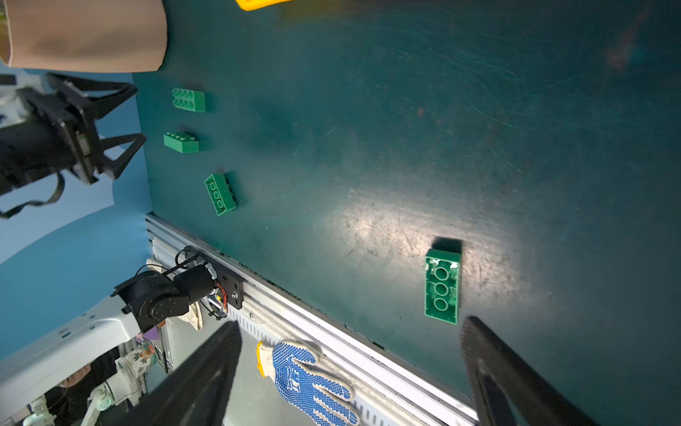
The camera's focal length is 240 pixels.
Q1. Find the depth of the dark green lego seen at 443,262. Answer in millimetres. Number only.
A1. 235

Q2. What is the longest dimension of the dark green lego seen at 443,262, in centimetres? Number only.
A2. 6.7

